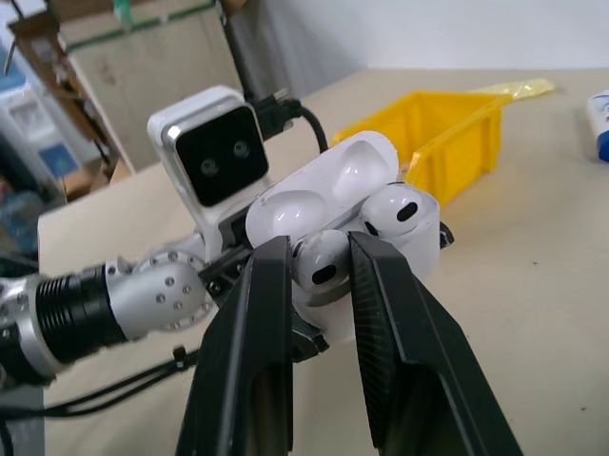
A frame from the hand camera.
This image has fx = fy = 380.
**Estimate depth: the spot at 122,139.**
103.0 centimetres

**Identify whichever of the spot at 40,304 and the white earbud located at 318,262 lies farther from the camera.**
The spot at 40,304

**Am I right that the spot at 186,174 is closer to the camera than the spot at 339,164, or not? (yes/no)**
No

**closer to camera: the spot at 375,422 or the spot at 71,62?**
The spot at 375,422

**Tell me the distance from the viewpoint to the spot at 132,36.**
96.0 centimetres

